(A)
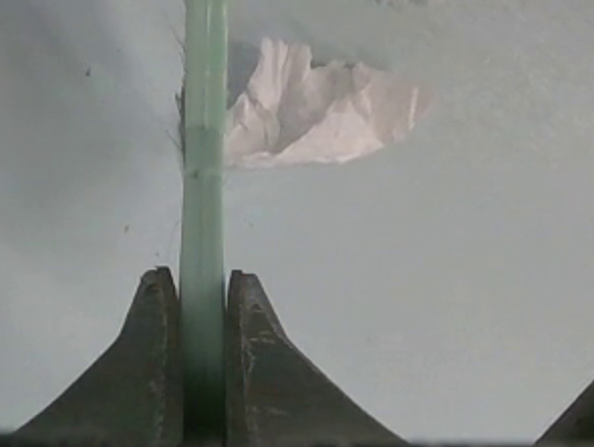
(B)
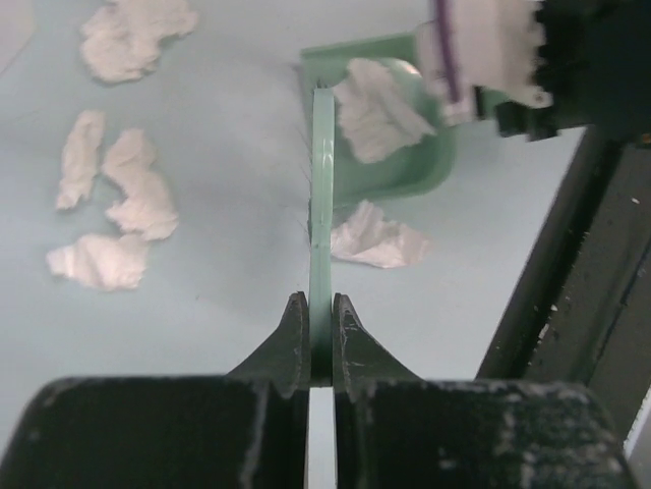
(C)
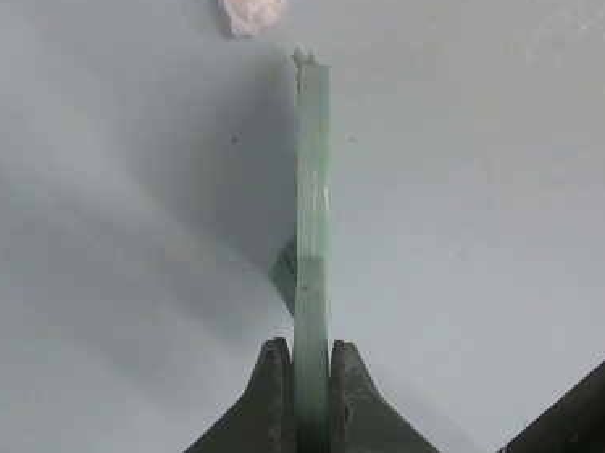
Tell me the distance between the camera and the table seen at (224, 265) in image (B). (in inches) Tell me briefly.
It's 14.9 inches away.
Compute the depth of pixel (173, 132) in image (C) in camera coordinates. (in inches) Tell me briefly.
Estimated at 11.8 inches.
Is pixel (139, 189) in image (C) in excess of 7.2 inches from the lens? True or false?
True.
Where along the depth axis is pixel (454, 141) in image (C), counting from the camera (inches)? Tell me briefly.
Maybe 11.7 inches.
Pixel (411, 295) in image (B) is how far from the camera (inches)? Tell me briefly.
15.2 inches, roughly.
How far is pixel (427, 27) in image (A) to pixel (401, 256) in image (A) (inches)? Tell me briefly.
I'd say 4.2 inches.
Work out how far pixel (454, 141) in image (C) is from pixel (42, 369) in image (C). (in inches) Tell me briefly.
About 9.4 inches apart.
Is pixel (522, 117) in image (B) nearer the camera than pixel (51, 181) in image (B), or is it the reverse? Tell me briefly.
pixel (522, 117) in image (B)
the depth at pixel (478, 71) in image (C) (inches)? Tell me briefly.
I'd estimate 11.5 inches.
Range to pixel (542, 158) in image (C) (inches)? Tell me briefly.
Around 11.8 inches.
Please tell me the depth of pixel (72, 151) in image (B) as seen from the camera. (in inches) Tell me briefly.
Maybe 14.7 inches.
